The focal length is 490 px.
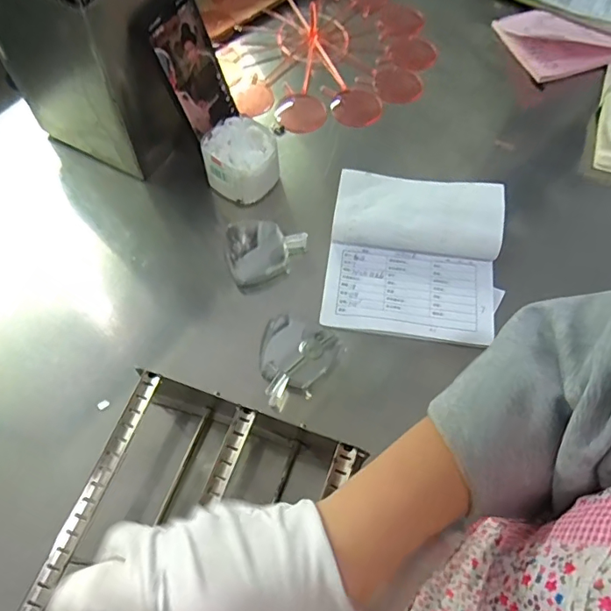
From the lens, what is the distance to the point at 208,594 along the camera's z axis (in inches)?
8.29

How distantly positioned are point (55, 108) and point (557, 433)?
0.581 m

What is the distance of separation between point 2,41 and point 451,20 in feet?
1.943

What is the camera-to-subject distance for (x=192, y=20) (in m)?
0.519

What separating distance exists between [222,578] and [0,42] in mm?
547

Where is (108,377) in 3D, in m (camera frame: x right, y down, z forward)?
(-0.189, 0.070, 0.468)

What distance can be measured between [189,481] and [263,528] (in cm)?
20.5

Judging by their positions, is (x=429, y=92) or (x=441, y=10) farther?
(x=441, y=10)

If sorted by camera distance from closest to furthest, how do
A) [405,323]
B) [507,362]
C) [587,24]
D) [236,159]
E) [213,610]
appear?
[213,610], [507,362], [405,323], [236,159], [587,24]

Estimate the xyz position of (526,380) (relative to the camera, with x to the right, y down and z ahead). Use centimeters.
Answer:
(12.6, 4.3, 28.1)

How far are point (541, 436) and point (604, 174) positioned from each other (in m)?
0.494

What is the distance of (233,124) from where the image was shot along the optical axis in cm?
56.3

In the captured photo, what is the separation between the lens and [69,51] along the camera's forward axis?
470 mm

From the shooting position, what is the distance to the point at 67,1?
1.373 feet

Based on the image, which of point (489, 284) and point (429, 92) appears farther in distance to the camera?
point (429, 92)

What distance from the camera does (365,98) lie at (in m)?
0.668

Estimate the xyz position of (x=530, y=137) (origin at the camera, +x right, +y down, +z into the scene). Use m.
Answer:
(0.352, -0.261, 0.794)

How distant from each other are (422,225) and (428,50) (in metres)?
0.334

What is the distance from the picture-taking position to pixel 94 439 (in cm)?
44.4

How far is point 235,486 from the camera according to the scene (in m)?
0.408

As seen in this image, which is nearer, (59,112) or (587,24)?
(59,112)

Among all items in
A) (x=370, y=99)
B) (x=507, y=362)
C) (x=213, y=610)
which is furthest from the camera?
(x=370, y=99)

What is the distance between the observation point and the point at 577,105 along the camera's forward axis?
739 mm
